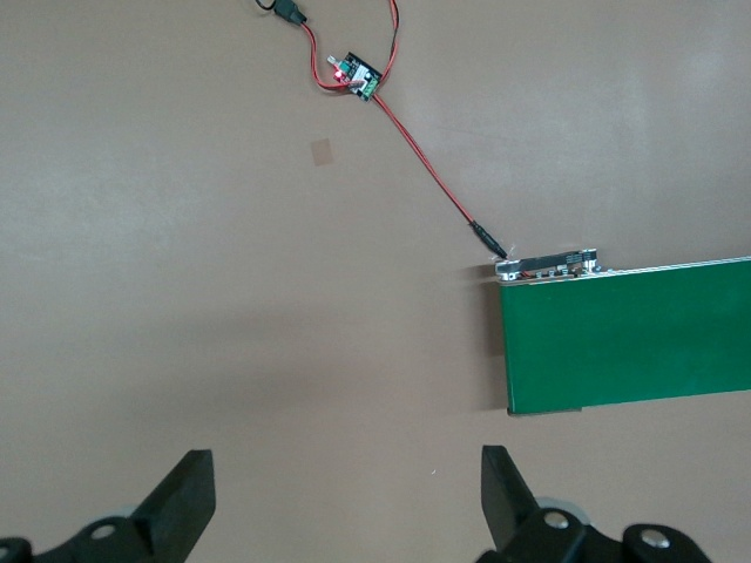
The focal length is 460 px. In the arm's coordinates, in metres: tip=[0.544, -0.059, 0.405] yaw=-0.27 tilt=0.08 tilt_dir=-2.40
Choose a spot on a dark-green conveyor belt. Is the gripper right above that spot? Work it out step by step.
Dark-green conveyor belt: pixel (634, 334)
Where the gripper would land: (384, 286)
Gap right in the picture: about 0.278 m
Gap up in the picture: about -0.048 m
Picture right, in the arm's axes = (cos(yaw), sin(yaw)) = (cos(-0.27), sin(-0.27)) = (0.964, -0.267)
Picture up, in the arm's axes = (-sin(yaw), cos(yaw)) = (0.267, 0.964)
Move = gap right * picture right + gap up * picture up = 0.278 * (0.964, -0.267) + (-0.048) * (0.267, 0.964) = (0.255, -0.120) m
Target = tip + move = (0.544, -0.059) + (0.255, -0.120) = (0.799, -0.179) m
Distance to move = sqrt(0.255^2 + (-0.120)^2) = 0.282 m
Lined up (within 0.02 m)? 0.282 >= 0.02, so no
